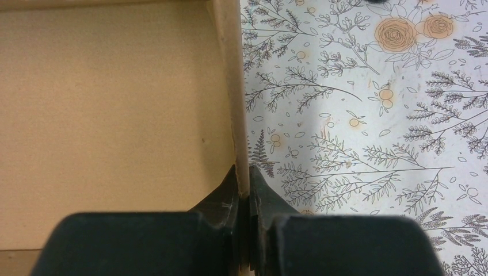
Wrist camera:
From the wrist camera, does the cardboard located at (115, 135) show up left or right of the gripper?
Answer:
left
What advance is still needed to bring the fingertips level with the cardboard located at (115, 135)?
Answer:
roughly 0.8 in
